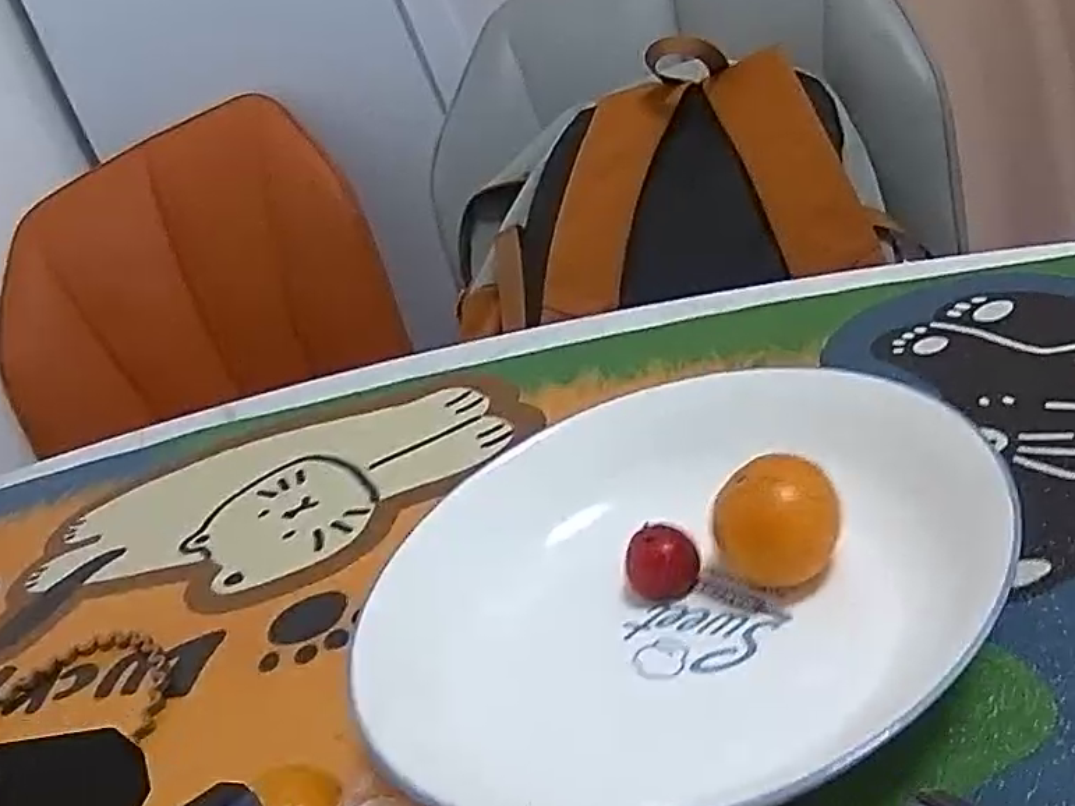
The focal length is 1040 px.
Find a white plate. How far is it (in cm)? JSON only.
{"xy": [522, 716], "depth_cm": 32.0}
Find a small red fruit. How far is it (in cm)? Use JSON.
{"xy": [661, 558], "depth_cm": 33.8}
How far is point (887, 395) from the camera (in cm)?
33.8
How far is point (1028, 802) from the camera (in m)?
0.241
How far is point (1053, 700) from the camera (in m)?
0.264
